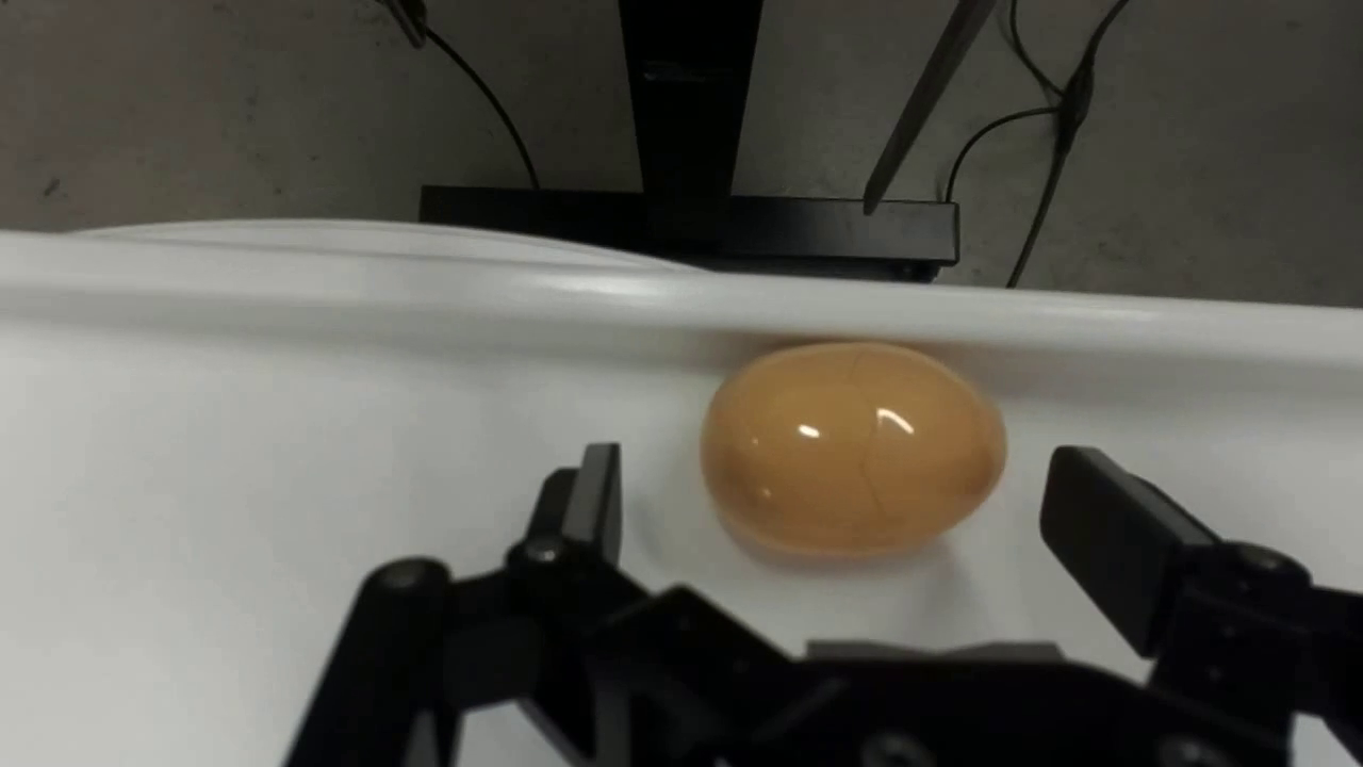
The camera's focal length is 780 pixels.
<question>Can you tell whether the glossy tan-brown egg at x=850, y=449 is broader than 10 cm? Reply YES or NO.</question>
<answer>NO</answer>
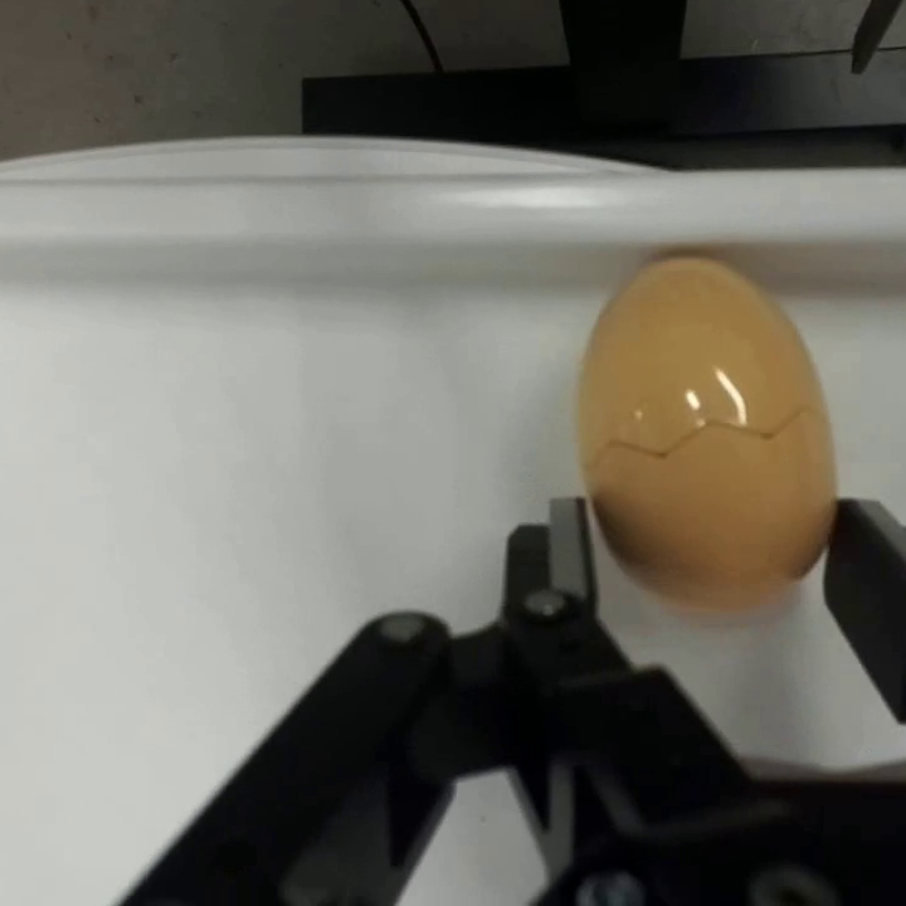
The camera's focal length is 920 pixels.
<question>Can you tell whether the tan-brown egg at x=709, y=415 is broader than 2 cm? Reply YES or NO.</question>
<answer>YES</answer>
